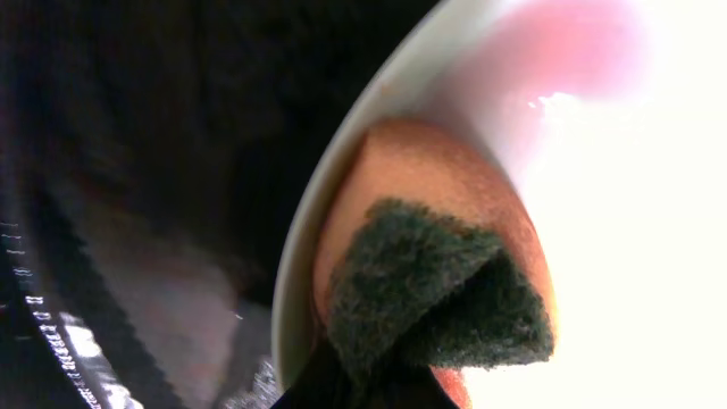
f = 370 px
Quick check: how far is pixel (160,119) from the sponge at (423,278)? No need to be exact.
about 6 cm
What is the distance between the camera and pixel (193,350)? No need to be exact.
about 10 cm
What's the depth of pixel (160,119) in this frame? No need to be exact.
about 7 cm
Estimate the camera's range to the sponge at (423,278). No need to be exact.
about 7 cm
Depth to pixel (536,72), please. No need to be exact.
about 7 cm
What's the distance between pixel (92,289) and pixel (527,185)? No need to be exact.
about 10 cm
